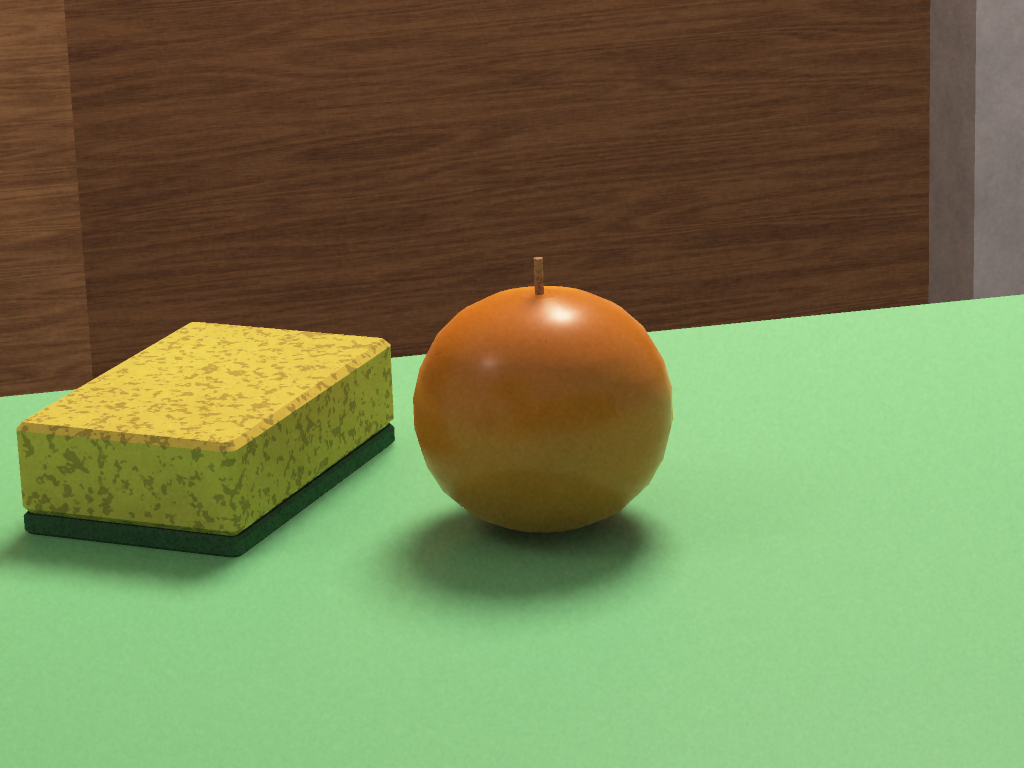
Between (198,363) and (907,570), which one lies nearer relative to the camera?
(907,570)

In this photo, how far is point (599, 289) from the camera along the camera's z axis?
3250mm

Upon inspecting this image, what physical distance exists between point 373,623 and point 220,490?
2.76 inches

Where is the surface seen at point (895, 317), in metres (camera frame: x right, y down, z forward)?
(0.129, -0.022, 1.082)

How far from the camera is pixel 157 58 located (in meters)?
3.046

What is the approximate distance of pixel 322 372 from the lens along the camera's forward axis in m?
0.932

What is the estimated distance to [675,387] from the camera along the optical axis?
101.6 centimetres

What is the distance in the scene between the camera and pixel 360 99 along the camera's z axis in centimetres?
311.8

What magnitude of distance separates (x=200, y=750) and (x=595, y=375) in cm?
16.6

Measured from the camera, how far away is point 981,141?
3.187m

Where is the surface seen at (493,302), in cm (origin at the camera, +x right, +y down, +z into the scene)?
(-0.5, -2.2, 88.1)

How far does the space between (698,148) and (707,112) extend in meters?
0.038

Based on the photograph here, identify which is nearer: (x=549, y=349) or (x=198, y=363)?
(x=549, y=349)

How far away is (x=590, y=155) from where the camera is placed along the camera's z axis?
3.206 m

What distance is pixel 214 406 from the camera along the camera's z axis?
0.905 meters

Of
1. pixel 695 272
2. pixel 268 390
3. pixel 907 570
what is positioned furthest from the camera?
pixel 695 272

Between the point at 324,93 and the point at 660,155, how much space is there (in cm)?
35.7
